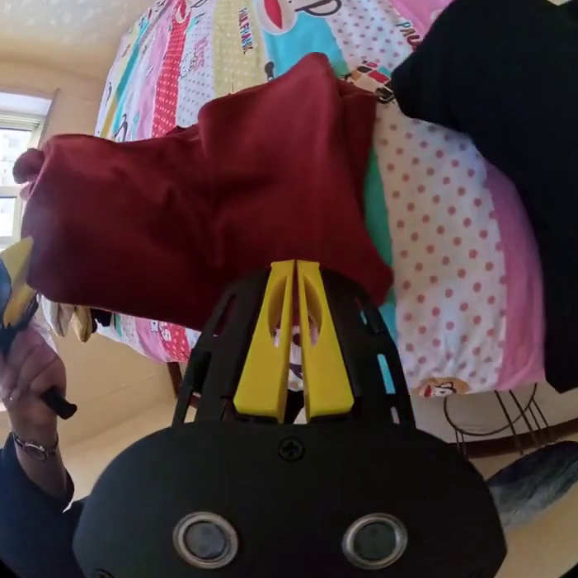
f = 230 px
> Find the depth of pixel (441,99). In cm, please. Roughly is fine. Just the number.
10
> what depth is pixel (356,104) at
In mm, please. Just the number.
173
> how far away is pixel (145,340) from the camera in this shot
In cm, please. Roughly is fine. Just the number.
43
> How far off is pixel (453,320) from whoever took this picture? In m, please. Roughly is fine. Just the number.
0.17
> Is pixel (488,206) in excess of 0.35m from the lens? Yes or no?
No
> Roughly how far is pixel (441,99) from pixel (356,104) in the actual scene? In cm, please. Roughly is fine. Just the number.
9
